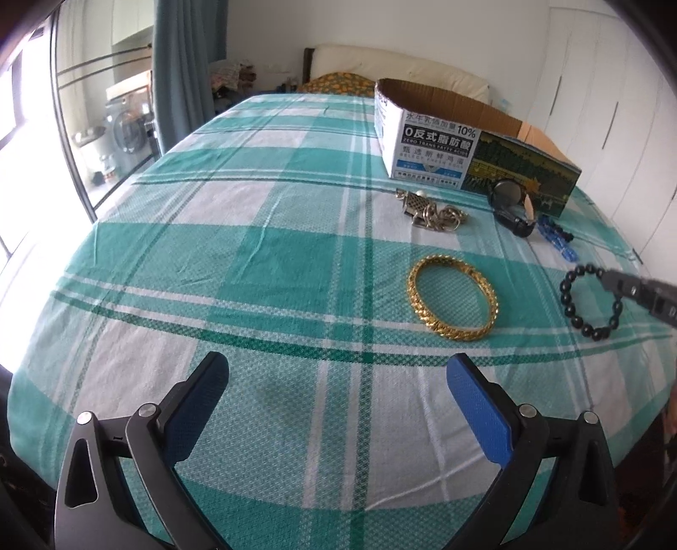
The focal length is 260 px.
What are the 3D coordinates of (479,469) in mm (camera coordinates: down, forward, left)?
(94, 89, -71)

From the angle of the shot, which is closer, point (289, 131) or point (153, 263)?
point (153, 263)

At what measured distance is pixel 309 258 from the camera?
6.83 inches

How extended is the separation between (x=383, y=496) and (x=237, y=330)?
11.3cm

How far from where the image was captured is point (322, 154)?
11.55 inches

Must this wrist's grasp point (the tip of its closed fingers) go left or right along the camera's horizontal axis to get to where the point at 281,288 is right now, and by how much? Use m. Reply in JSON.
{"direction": "left", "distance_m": 0.033}

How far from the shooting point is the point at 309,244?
0.599 feet

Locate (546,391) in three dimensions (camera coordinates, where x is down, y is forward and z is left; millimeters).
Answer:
(71, 115, -134)

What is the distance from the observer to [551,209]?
26.1cm

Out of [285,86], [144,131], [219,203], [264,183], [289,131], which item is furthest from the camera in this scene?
[285,86]

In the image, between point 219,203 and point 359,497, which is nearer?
point 359,497

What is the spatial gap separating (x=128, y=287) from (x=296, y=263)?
0.126m

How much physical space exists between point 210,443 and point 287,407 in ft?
0.138

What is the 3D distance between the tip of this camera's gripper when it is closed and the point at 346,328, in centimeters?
1.5

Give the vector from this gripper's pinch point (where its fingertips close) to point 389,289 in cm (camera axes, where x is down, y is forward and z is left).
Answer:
(-2.9, 3.1, -3.4)

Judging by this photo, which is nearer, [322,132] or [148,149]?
[322,132]

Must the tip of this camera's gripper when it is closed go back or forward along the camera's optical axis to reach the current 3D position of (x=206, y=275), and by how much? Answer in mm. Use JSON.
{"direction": "forward", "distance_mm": 26}

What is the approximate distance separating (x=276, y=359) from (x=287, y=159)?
23.7 centimetres

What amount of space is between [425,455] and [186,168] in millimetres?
352

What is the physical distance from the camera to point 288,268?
0.166 metres

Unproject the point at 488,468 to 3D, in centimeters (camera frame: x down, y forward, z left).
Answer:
(9.5, 8.9, -7.6)

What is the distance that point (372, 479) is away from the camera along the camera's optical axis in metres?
0.089

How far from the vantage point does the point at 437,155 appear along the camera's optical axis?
0.775 ft

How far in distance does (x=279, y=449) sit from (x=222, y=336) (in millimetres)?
67

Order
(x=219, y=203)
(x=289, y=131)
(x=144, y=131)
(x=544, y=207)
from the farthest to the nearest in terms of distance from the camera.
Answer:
(x=144, y=131) > (x=289, y=131) > (x=544, y=207) > (x=219, y=203)

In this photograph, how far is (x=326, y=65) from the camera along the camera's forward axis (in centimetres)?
167.8

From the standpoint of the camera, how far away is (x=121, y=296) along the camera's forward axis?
137mm
